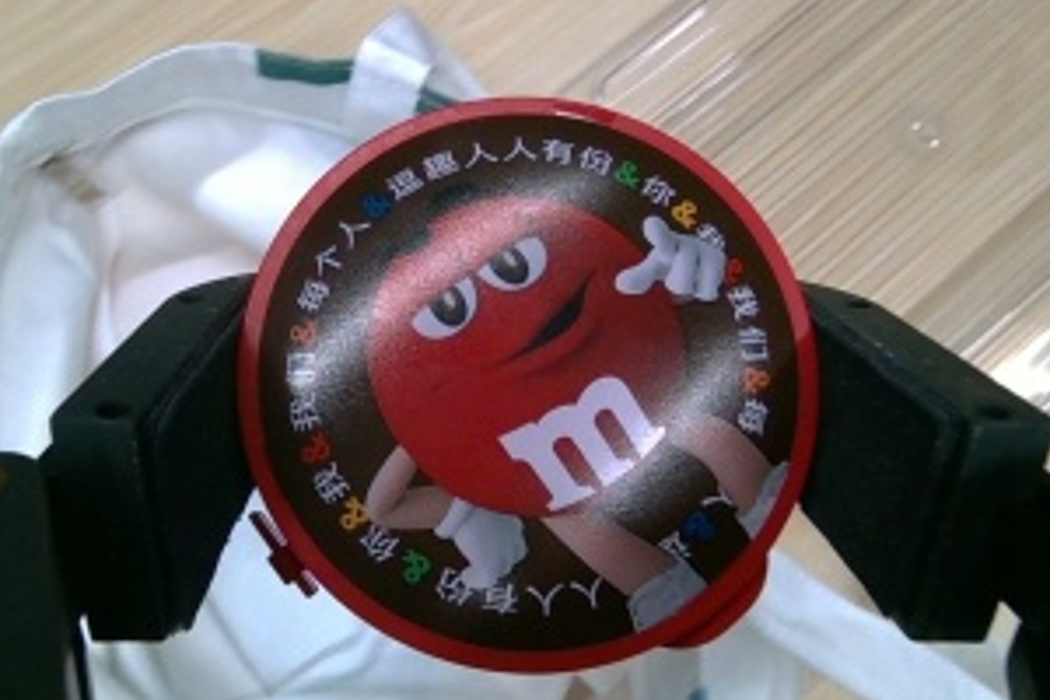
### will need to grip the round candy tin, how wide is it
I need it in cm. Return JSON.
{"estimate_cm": 6}

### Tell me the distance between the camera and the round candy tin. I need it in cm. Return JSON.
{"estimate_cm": 8}

